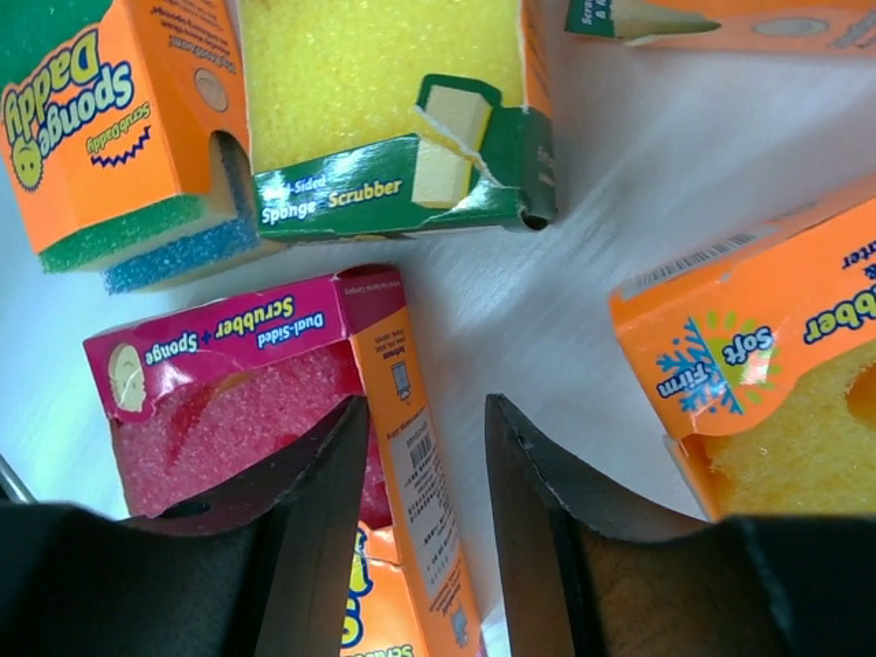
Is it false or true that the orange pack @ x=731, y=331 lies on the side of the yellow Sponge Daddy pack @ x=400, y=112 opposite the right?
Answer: false
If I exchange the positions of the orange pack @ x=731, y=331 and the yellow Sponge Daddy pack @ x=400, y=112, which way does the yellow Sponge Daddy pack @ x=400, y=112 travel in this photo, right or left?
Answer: right
